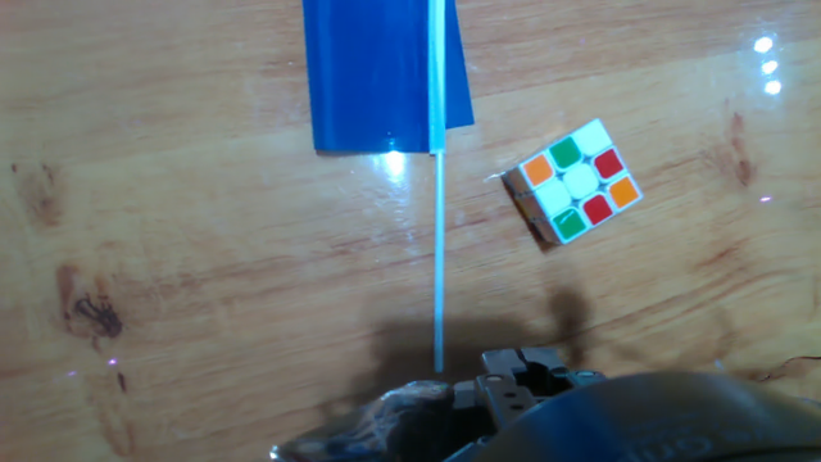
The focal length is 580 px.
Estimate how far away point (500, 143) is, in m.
0.396
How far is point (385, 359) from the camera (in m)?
0.396
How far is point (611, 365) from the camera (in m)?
0.404
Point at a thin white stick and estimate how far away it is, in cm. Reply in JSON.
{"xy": [434, 76], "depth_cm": 38.9}
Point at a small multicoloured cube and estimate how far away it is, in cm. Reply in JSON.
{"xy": [574, 186], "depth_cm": 34.2}
